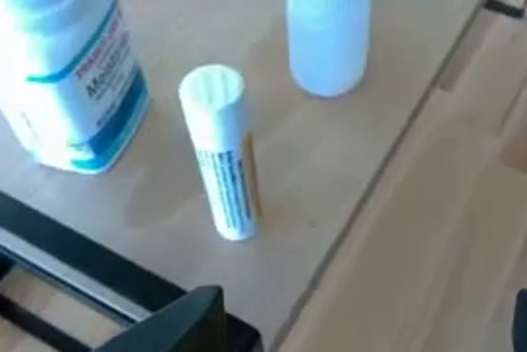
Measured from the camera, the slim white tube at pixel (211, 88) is 173 mm away.
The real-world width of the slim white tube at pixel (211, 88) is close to 16 mm.
